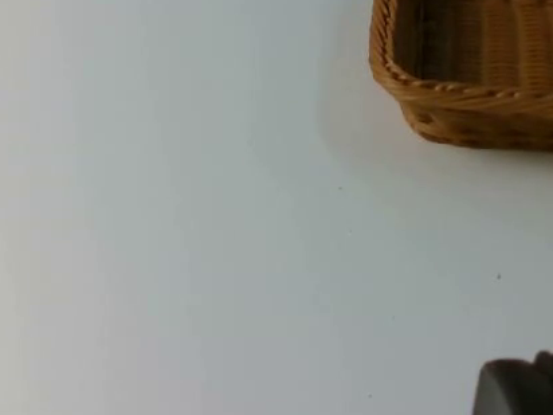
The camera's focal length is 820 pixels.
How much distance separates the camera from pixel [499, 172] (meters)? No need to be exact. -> 0.52 meters
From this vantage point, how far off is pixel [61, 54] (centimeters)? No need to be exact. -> 60 centimeters
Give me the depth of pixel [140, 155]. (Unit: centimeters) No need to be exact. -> 53 centimeters
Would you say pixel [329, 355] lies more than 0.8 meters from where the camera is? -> no
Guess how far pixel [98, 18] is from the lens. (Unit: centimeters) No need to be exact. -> 63 centimeters
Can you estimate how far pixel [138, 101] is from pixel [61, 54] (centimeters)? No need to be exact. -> 8 centimeters
